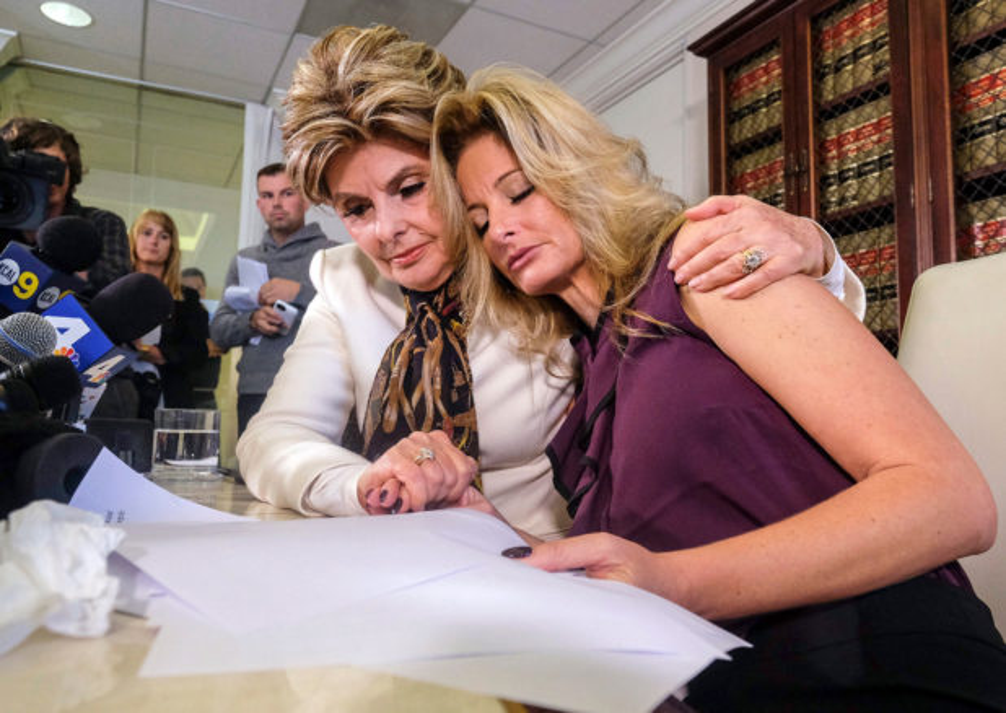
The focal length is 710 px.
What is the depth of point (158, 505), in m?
0.59
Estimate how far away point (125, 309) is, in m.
0.81
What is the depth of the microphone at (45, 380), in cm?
53.9
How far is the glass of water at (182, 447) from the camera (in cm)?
144.2
